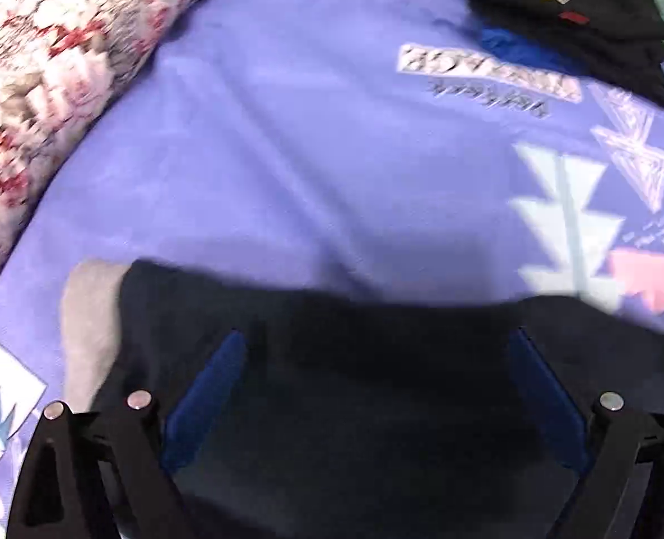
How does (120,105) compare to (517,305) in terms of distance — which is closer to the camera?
(517,305)

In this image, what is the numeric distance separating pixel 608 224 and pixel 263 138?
256 mm

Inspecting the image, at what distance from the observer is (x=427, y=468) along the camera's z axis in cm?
11.3

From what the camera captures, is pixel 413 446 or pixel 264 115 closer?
pixel 413 446

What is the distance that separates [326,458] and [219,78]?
0.929 feet

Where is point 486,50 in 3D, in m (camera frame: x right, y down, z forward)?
(0.135, -0.197, 0.242)

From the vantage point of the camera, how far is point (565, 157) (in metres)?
0.209

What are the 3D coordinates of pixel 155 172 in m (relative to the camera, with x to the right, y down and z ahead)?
(-0.133, -0.068, 0.226)

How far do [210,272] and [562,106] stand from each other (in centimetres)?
29.9

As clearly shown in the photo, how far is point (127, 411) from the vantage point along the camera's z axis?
0.069m

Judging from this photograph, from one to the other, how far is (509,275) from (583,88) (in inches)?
8.50

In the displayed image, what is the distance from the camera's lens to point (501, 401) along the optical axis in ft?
0.398

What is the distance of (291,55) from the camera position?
0.844 ft

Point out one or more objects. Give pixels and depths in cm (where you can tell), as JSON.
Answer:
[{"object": "floral rolled quilt", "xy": [38, 45]}, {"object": "purple patterned sheet", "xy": [291, 169], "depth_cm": 21.1}, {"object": "blue garment", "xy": [515, 45], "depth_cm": 23.0}]

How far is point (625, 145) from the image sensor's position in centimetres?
20.8

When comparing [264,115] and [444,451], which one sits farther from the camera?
[264,115]

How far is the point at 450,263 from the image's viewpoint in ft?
0.607

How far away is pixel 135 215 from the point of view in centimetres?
21.2
